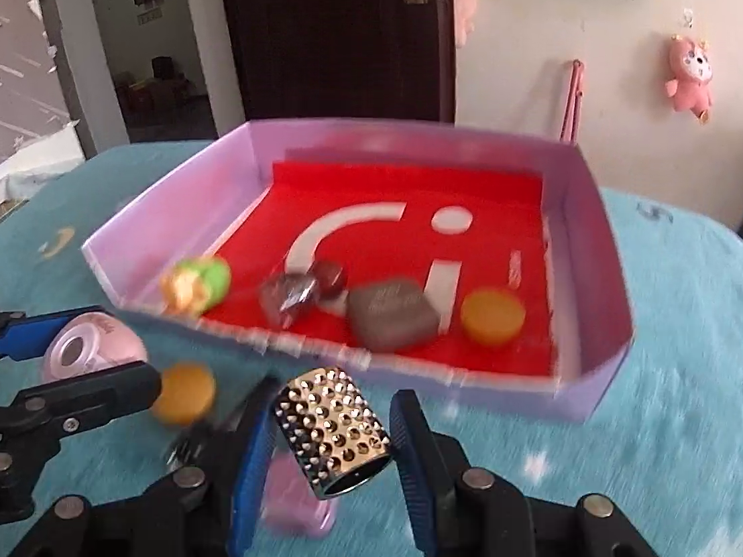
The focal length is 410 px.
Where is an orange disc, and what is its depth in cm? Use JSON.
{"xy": [491, 317], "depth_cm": 21.5}
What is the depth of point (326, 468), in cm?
9.3
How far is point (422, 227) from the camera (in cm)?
31.8
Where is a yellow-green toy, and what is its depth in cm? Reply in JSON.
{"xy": [195, 284], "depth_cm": 24.4}
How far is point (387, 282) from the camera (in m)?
0.247
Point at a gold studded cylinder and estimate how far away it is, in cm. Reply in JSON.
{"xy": [333, 438], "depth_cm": 9.6}
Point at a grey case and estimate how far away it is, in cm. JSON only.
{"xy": [389, 315], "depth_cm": 22.5}
